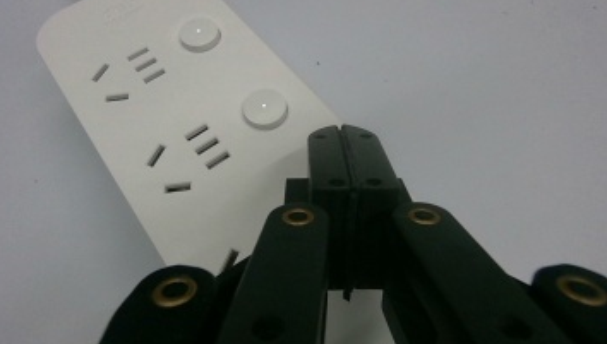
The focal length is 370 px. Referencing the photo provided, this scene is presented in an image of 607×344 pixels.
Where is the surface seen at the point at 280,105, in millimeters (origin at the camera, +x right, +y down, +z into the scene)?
(-7, -21, 121)

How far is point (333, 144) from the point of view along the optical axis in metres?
0.098

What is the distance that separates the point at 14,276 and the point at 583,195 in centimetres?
21.2

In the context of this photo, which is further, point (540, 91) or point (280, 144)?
point (540, 91)

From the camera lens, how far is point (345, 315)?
3.42 inches

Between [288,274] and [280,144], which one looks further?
[280,144]

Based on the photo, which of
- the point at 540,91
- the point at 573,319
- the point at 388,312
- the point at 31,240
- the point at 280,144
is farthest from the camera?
the point at 540,91

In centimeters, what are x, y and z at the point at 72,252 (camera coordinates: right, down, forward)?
(-8.4, 2.9, 13.6)

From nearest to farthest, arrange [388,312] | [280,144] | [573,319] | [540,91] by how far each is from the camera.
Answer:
[573,319] < [388,312] < [280,144] < [540,91]

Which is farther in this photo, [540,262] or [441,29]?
[441,29]

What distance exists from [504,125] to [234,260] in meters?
0.124

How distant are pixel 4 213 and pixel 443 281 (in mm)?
162

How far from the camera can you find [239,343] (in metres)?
0.049

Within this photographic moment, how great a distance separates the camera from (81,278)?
13.2 cm

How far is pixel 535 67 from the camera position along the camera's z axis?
0.167 meters

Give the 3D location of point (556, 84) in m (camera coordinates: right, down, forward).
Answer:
(0.113, -0.039, 0.162)

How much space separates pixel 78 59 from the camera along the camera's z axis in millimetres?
135

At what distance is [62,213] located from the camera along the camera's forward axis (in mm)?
143

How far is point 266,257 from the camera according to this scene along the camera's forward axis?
6.5cm

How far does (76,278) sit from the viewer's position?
13.2 centimetres

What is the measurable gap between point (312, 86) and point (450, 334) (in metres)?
0.129

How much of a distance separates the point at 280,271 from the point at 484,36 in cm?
16.8
